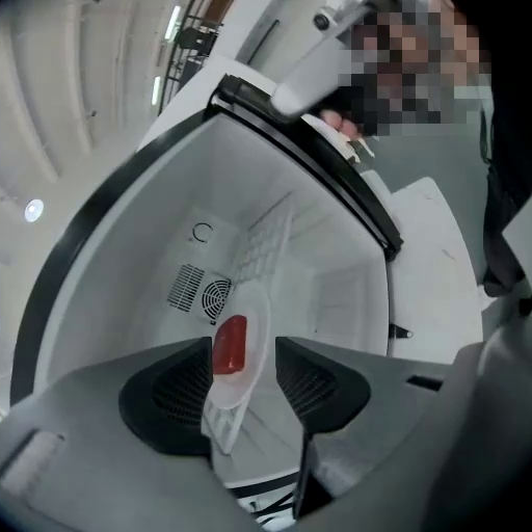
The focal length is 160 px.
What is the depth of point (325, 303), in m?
0.381
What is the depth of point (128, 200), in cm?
8.9
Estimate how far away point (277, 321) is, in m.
0.352
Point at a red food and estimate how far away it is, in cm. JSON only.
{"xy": [230, 345], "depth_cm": 15.5}
